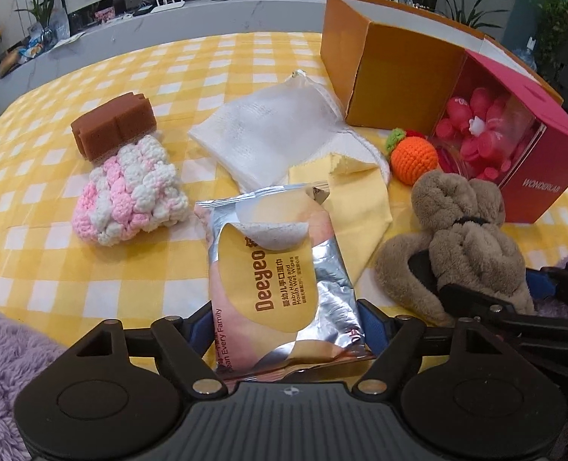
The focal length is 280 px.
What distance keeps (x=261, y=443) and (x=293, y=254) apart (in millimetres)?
98

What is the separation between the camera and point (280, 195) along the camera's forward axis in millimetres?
159

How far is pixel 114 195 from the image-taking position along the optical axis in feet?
0.604

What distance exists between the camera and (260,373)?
115 millimetres

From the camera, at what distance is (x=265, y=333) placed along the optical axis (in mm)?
120

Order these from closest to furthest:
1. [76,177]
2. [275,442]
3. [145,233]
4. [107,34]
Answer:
[275,442]
[145,233]
[76,177]
[107,34]

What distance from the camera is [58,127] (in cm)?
27.3

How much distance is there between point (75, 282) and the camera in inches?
6.59

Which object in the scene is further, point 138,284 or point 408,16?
point 408,16

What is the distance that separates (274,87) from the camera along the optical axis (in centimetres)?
24.5

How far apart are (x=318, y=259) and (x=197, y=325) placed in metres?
0.065

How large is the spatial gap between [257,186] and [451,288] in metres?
0.153

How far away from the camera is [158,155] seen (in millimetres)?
201

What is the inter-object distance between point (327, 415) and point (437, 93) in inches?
11.07

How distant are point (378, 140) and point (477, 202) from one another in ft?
0.387

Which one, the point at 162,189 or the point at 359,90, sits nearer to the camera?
the point at 162,189

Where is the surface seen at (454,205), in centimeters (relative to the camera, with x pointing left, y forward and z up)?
(-11.9, 17.3, 1.9)

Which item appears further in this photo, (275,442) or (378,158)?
(378,158)

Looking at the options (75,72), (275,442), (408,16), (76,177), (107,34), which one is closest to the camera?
(275,442)

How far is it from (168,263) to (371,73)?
22.6 cm

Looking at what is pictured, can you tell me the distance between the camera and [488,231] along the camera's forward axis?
0.496 feet

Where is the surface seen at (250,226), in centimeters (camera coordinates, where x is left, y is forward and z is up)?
(1.6, 13.4, 0.2)

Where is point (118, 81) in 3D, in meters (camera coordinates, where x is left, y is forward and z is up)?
(0.251, 0.332, 0.230)
